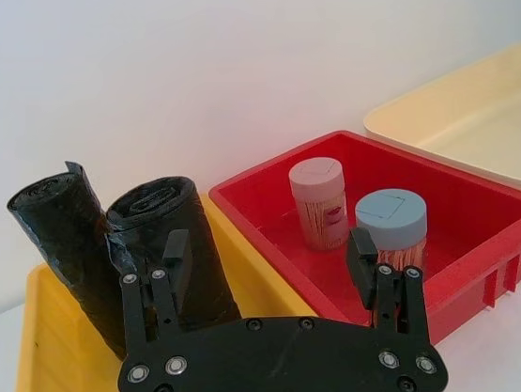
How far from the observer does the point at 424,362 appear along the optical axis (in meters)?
0.107

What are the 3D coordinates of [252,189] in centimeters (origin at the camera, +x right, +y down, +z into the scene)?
(-1.0, -0.7, 43.2)

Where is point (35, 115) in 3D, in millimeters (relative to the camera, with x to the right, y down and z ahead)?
(-218, -77, 360)

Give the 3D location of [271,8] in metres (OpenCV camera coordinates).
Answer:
(0.013, -0.221, 0.441)

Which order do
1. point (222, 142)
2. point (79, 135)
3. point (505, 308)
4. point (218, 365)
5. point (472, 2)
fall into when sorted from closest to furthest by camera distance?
point (218, 365), point (505, 308), point (79, 135), point (222, 142), point (472, 2)

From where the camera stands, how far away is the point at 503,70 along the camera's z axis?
1.973ft

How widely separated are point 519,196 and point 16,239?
47.7cm

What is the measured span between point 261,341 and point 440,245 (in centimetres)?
29.9

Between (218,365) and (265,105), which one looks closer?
(218,365)

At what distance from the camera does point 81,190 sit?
9.82 inches

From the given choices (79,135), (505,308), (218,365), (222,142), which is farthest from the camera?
(222,142)

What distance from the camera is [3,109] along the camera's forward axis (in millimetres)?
346

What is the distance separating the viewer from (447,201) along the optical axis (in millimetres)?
350

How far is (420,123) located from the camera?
0.548 meters

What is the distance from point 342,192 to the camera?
372mm

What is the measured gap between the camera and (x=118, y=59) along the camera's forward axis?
383 mm

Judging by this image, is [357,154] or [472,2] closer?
[357,154]

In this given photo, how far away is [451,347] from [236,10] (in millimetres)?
396

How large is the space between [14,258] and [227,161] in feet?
0.861

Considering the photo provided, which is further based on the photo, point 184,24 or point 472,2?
point 472,2

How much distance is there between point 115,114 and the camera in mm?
399

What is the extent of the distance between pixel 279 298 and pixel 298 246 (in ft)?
0.477

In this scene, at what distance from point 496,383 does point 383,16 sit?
46.6 centimetres
